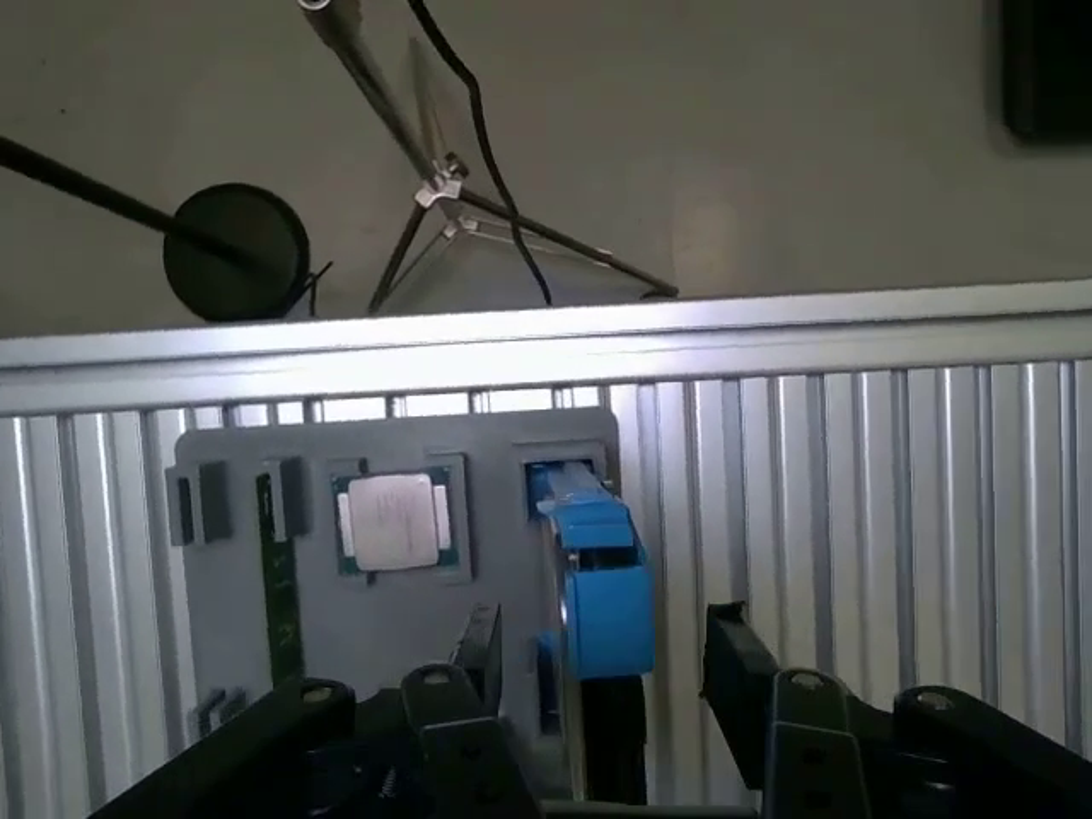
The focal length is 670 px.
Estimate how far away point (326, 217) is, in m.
1.14
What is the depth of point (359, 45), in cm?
44.6
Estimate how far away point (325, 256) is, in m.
1.14
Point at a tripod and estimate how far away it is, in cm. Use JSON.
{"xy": [441, 188], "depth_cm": 78.1}
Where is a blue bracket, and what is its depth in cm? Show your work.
Pixel: (608, 580)
Opposite edges: (565, 574), (645, 556)
Size in the image = sqrt((645 - 565)**2 + (574 - 556)**2) = 82 px
Physical size ~ 2.0 cm
Distance = focal length * physical size / size in the image = 670 * 2.0 / 82 = 16.3 cm
